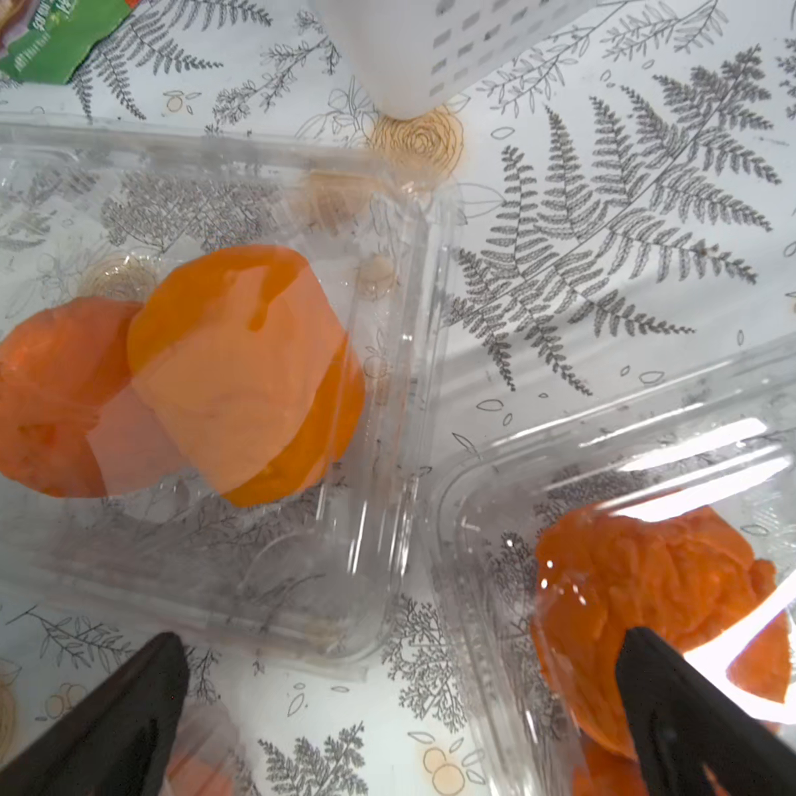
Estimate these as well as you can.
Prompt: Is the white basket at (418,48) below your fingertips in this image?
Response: Nope.

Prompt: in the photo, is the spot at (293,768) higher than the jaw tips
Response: Nope.

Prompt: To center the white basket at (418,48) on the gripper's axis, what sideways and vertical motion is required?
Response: Right 0.7 cm, up 11.5 cm.

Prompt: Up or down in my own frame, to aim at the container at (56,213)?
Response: Up.

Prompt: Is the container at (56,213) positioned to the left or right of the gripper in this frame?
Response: Left.

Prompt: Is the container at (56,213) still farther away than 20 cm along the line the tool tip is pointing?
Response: Nope.

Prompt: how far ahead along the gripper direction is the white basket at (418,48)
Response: 10.7 cm.

